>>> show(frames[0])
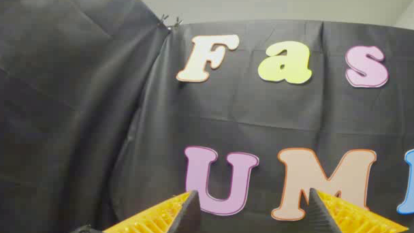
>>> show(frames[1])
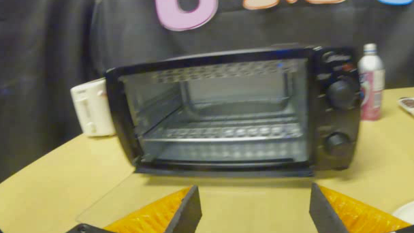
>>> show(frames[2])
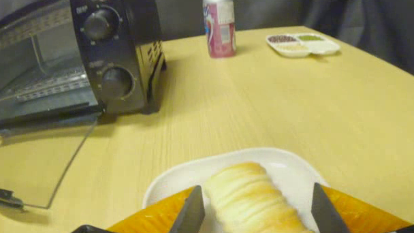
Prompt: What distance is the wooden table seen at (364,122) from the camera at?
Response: 234 mm

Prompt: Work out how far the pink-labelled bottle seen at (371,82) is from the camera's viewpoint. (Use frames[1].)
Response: 412 mm

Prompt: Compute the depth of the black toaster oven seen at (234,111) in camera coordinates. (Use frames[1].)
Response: 511 mm

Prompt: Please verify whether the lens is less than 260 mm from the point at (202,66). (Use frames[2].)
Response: no

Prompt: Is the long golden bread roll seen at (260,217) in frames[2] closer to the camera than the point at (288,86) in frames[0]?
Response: yes

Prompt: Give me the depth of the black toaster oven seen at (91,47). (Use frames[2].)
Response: 231 mm

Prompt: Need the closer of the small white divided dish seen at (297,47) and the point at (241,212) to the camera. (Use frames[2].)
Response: the point at (241,212)

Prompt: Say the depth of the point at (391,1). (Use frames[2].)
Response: 493 mm

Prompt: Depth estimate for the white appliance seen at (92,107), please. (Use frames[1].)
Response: 571 mm

